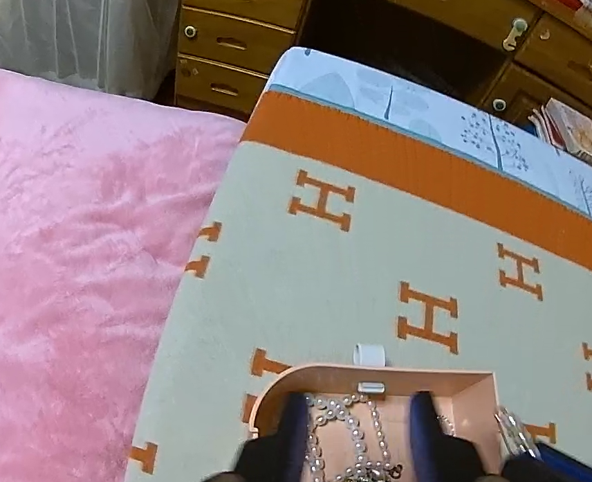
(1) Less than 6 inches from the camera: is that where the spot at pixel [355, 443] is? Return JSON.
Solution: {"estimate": false}
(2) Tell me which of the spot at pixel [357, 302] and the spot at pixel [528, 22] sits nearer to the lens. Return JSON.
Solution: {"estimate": "spot at pixel [357, 302]"}
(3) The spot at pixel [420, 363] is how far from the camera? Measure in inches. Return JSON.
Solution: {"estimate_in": 10.1}
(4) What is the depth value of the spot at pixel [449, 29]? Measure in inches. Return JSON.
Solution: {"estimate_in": 37.2}
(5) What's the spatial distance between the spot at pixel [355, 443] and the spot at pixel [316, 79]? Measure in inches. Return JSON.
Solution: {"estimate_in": 13.4}
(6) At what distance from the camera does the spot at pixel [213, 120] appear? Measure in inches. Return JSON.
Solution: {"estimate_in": 20.9}
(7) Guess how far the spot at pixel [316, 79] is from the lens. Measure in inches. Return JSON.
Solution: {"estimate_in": 16.3}
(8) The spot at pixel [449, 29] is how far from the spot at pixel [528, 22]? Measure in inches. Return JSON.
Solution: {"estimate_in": 8.4}
